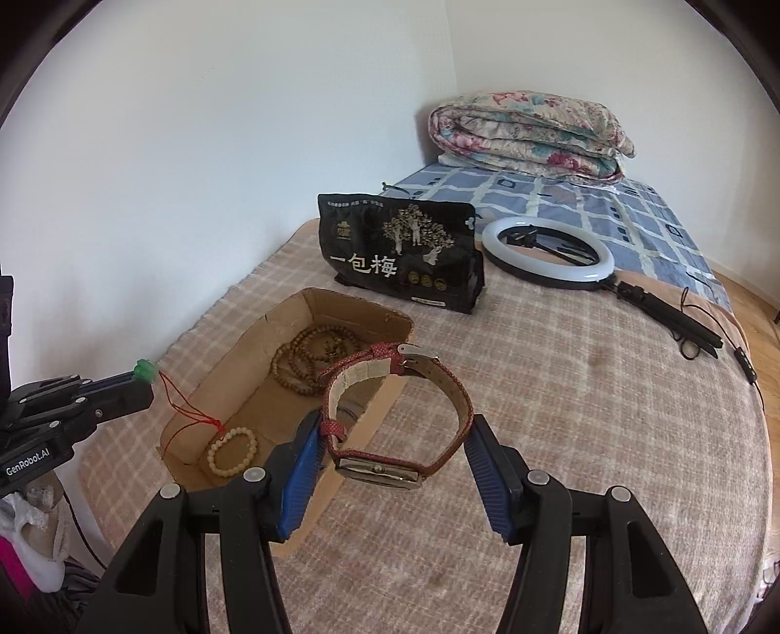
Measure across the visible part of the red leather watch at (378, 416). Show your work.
Physical span ~ 5.7 cm
Edge pixels: (322, 416), (473, 416)
Span in pixels = 473 - 322 = 151 px
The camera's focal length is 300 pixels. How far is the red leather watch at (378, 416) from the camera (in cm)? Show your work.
Distance from the camera = focal length * physical span / span in pixels = 300 * 5.7 / 151 = 11.3 cm
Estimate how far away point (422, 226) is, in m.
0.341
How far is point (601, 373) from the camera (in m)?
0.288
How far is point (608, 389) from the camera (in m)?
0.272
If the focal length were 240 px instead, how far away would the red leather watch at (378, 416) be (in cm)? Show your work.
Distance from the camera = focal length * physical span / span in pixels = 240 * 5.7 / 151 = 9.1 cm
